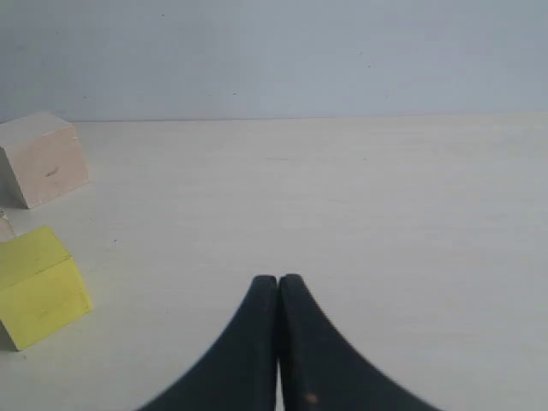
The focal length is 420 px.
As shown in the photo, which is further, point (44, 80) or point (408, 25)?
point (44, 80)

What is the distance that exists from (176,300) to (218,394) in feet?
1.04

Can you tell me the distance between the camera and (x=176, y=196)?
1.646 ft

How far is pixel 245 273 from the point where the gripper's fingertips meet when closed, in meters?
0.27

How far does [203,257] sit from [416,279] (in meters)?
0.20

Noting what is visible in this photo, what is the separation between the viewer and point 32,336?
33.1 centimetres

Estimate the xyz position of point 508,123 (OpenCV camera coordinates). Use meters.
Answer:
(0.348, -0.097, 0.629)

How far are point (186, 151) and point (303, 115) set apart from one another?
204mm

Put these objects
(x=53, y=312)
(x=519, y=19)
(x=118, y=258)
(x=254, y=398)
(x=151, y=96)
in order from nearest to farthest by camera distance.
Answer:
(x=254, y=398), (x=53, y=312), (x=118, y=258), (x=519, y=19), (x=151, y=96)

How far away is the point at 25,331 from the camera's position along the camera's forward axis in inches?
12.84

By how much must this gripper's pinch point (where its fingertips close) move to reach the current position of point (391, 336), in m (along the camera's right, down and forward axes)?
(0.090, 0.079, 0.204)

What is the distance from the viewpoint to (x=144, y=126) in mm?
680

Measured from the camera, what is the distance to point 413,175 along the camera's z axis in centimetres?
51.7

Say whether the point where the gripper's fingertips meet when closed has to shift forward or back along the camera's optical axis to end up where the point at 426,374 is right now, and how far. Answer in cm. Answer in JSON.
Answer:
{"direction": "forward", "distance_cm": 17.7}

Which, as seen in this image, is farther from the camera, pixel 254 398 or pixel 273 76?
pixel 273 76

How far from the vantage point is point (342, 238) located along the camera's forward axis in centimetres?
42.3

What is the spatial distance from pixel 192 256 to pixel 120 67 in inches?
15.53

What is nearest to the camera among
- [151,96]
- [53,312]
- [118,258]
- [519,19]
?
[53,312]

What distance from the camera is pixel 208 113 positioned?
69.5 centimetres

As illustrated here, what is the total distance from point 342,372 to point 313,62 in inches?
24.11

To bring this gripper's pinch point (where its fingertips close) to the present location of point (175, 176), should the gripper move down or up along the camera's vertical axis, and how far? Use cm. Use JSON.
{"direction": "up", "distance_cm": 5.0}

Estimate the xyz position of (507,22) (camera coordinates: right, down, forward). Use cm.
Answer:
(32.3, -22.9, 58.6)

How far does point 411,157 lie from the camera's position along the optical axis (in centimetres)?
55.8

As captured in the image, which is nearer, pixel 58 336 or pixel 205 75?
pixel 58 336

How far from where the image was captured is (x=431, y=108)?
66.0 cm

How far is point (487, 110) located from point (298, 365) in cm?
68.4

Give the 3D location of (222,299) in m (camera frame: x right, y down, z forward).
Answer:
(-0.043, 0.094, 0.363)
